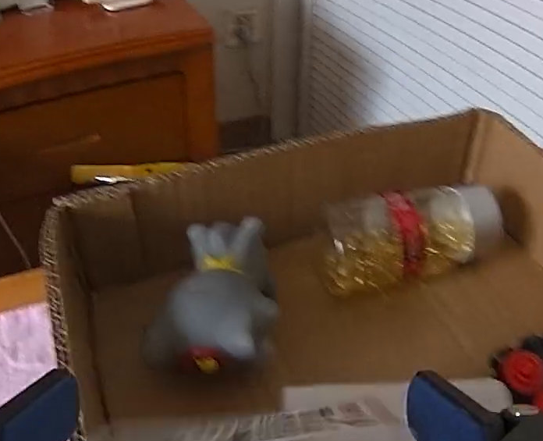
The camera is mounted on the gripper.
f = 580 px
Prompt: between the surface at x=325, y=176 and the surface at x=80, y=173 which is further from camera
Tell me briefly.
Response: The surface at x=80, y=173.

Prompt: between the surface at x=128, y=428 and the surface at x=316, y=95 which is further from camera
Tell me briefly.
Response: The surface at x=316, y=95.

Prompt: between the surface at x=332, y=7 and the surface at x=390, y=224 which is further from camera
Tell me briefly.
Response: The surface at x=332, y=7.

